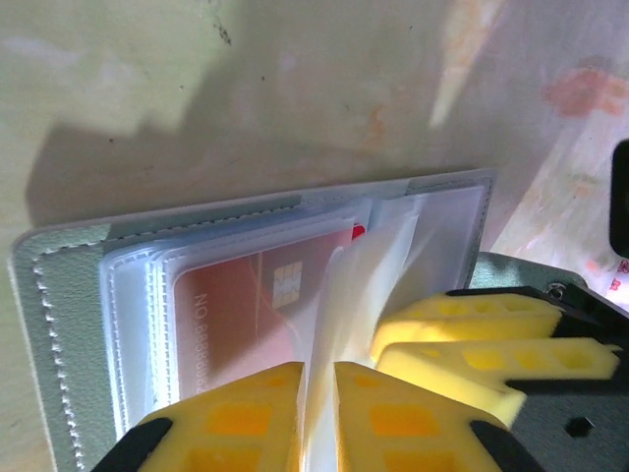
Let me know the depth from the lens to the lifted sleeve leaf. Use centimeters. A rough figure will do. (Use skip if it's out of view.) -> 11 cm from the camera.
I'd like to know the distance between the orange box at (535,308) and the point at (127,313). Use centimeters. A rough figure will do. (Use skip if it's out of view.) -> skip
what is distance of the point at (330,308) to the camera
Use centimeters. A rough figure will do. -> Around 11 cm.
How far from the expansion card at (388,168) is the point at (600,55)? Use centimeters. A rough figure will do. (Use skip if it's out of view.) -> skip
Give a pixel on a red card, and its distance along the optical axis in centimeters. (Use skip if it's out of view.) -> (246,305), 9 cm
